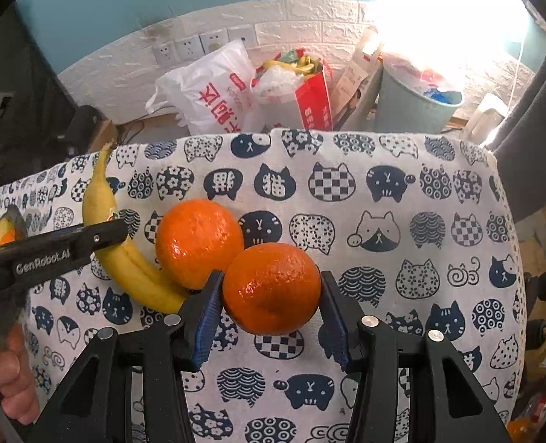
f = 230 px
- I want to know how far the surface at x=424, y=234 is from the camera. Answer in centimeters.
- about 18.2 cm
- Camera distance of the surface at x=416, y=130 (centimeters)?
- about 49.7 cm
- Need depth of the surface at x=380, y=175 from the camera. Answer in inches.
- about 7.4 in
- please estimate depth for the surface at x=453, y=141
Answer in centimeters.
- about 19.2 cm
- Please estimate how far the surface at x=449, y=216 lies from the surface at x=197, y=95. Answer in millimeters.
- about 612 mm
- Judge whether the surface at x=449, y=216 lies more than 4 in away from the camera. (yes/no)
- yes
